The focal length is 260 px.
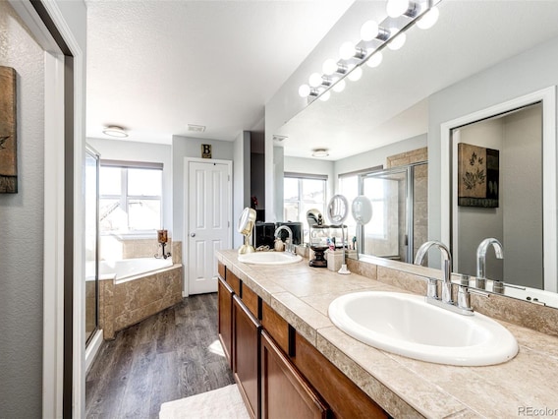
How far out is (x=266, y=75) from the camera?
2238 mm

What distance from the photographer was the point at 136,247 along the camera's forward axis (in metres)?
4.05

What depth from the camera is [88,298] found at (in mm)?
2150

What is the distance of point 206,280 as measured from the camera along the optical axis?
13.2 feet

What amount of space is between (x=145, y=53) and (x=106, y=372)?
8.15ft

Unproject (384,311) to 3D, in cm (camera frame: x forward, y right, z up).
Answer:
(104, 42, -40)

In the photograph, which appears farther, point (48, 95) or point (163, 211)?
point (163, 211)

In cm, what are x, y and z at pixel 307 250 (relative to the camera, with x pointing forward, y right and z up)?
(207, 23, -33)

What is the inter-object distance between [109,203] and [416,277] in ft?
14.6

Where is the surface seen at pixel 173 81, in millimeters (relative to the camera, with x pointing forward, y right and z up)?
(2290, -967, 1166)

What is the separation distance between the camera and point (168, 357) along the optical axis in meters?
2.21

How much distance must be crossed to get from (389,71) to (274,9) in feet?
2.52

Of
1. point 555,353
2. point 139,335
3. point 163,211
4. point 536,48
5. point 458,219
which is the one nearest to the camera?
point 555,353

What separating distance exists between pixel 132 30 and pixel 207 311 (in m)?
3.00

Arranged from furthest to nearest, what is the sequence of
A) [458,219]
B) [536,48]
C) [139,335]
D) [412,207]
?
[139,335], [412,207], [458,219], [536,48]

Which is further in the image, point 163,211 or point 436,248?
point 163,211

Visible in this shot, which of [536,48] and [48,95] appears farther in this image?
[48,95]

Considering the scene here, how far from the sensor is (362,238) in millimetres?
1527

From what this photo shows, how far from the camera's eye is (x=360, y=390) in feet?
2.04

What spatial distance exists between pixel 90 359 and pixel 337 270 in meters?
2.16

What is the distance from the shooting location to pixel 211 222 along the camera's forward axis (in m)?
4.07

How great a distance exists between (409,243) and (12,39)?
2001 mm

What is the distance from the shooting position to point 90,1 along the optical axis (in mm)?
1386
